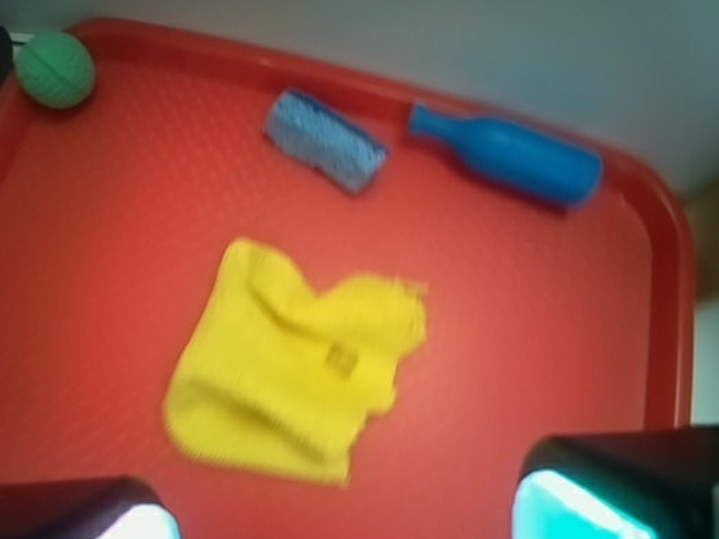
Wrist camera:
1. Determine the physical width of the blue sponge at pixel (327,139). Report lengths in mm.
Close to 33mm.
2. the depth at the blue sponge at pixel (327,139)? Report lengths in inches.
Close to 10.0in.
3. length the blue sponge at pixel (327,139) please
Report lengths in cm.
Roughly 7.0cm at its longest.
